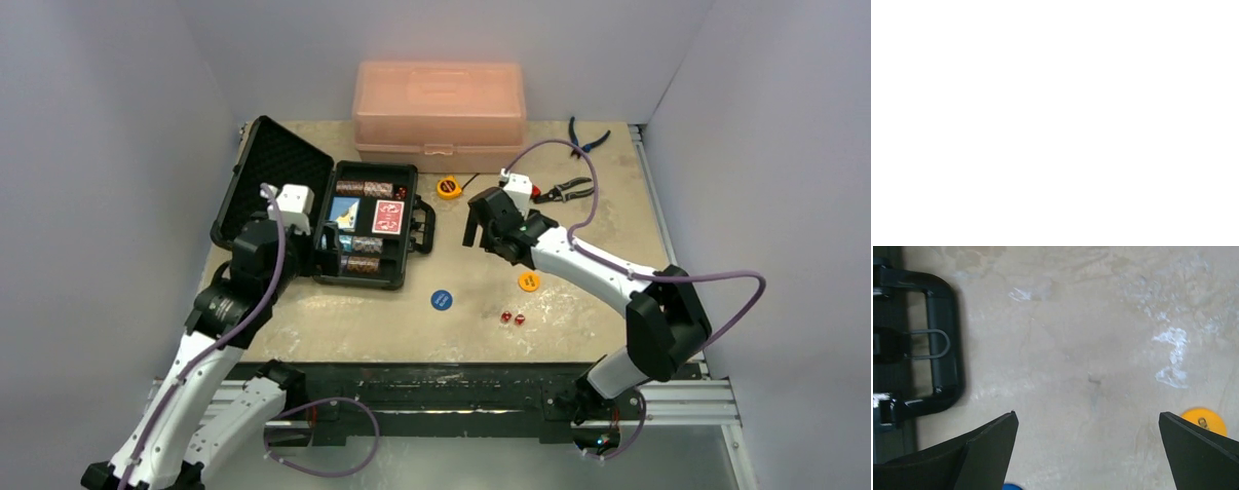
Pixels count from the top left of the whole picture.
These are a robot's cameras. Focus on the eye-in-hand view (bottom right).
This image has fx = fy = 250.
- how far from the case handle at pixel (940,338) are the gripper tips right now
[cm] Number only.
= 18.2
